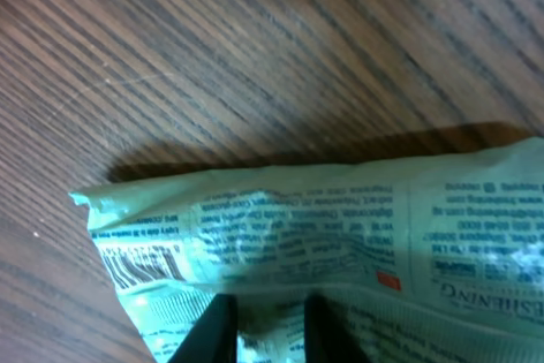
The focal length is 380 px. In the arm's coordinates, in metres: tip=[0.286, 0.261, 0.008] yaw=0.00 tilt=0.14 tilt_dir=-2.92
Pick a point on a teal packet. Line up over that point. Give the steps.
Teal packet: at (466, 252)
Spot straight below the gripper: (281, 313)
Gap right in the picture ≈ 0.036 m
Gap up in the picture ≈ 0.030 m
Picture right, in the arm's axes = (cos(yaw), sin(yaw)) = (cos(0.00), sin(0.00)) = (1.000, 0.000)
Picture up, in the arm's axes = (-sin(yaw), cos(yaw)) = (0.000, 1.000)
Move = gap right × picture right + gap up × picture up = 0.036 × (1.000, 0.000) + 0.030 × (0.000, 1.000) = (0.036, 0.030) m
Goal = tip + move = (0.286, 0.261) + (0.036, 0.030) = (0.322, 0.291) m
Length of the move = √(0.036² + 0.030²) = 0.047 m
Lined up before the move (within 0.02 m)? 0.047 ≥ 0.02, so no
